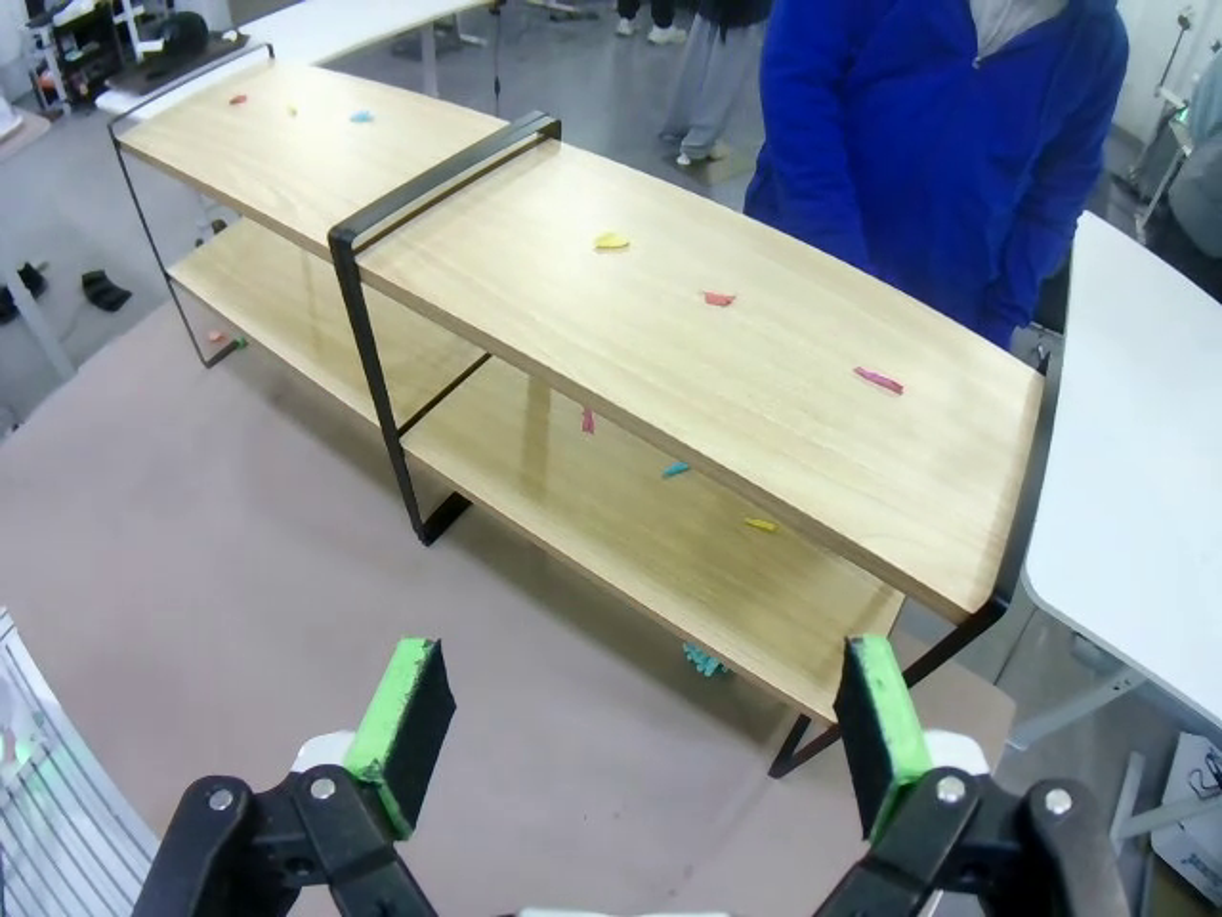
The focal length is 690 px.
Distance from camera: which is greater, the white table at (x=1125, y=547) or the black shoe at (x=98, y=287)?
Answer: the black shoe
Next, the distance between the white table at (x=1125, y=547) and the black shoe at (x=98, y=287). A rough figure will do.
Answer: about 310 cm
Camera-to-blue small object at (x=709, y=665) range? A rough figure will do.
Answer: about 60 cm
